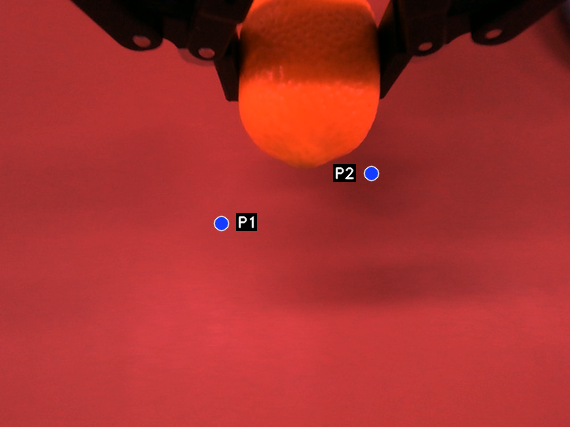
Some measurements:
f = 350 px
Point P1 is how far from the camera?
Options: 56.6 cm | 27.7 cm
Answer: 27.7 cm
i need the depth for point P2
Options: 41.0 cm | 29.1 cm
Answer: 29.1 cm
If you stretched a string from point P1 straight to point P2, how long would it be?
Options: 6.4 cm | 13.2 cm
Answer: 13.2 cm
